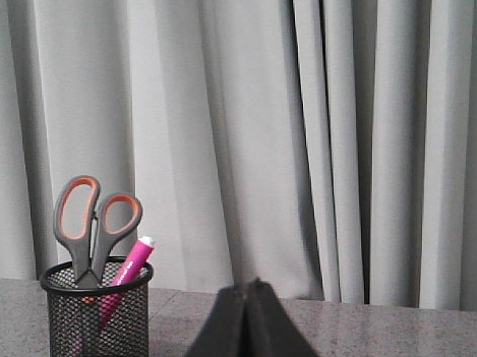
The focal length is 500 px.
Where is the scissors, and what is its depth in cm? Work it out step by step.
Location: (87, 268)
Edge pixels: (55, 209), (113, 246)
Size in pixels = sqrt((113 - 55)^2 + (246 - 209)^2) = 69 px
Physical size ≈ 6.2 cm
Depth = focal length * physical size / size in pixels = 500 * 6.2 / 69 = 44.9 cm
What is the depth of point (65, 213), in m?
0.466
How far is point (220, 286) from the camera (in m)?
0.655
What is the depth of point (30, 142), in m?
0.703
